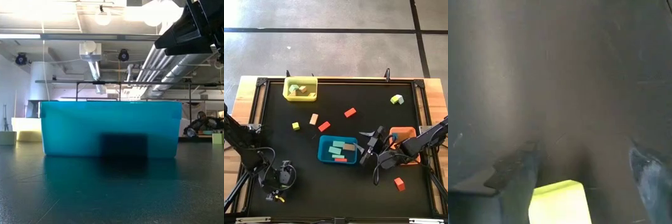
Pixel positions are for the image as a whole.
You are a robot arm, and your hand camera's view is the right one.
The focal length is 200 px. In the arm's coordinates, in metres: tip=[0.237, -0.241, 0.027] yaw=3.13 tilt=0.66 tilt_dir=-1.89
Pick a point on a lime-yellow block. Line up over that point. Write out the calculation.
Lime-yellow block: pixel (560, 201)
Going straight down, the gripper lands at: (571, 154)
Offset right in the image ~ -0.014 m
Offset up in the image ~ -0.026 m
Image right, in the arm's axes = (cos(yaw), sin(yaw)) = (cos(3.13), sin(3.13)) = (-1.000, 0.012)
Image up, in the arm's axes = (-sin(yaw), cos(yaw)) = (-0.012, -1.000)
Move = offset right * image right + offset up * image up = -0.014 * (-1.000, 0.012) + (-0.026) * (-0.012, -1.000) = (0.014, 0.026) m
New position = tip + move = (0.237, -0.241) + (0.014, 0.026) = (0.251, -0.215) m
Length of the move = sqrt(0.014**2 + 0.026**2) = 0.030 m
Lined up already (within 0.02 m)? 0.030 >= 0.02, so no
